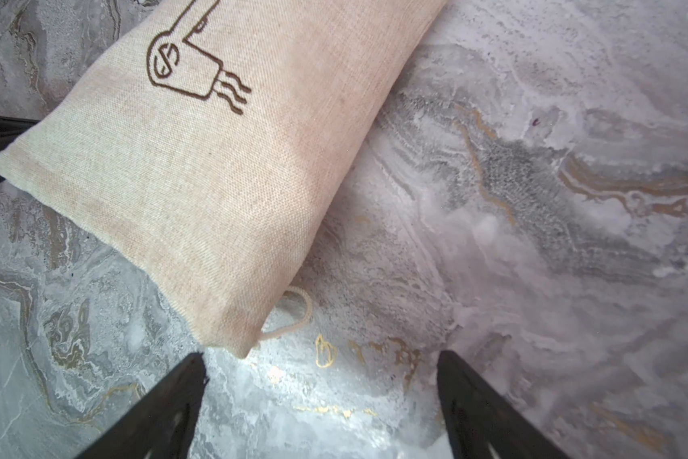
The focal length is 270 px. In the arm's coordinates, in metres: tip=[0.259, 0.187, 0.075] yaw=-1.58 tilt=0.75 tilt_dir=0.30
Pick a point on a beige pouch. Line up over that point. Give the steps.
Beige pouch: at (194, 151)
Spot straight below the gripper: (348, 336)
Offset right in the image: about -0.065 m
Offset up in the image: about 0.085 m
Image right, in the arm's axes = (cos(yaw), sin(yaw)) = (cos(-1.58), sin(-1.58)) = (-0.009, -1.000)
Image up, in the arm's axes = (-sin(yaw), cos(yaw)) = (1.000, -0.009)
Move = offset right * image right + offset up * image up = -0.065 * (-0.009, -1.000) + 0.085 * (1.000, -0.009) = (0.086, 0.064) m
New position = tip + move = (0.259, 0.187) + (0.086, 0.064) = (0.345, 0.251) m
Length of the move = sqrt(0.086^2 + 0.064^2) = 0.107 m
Lined up already (within 0.02 m)? 0.107 >= 0.02, so no
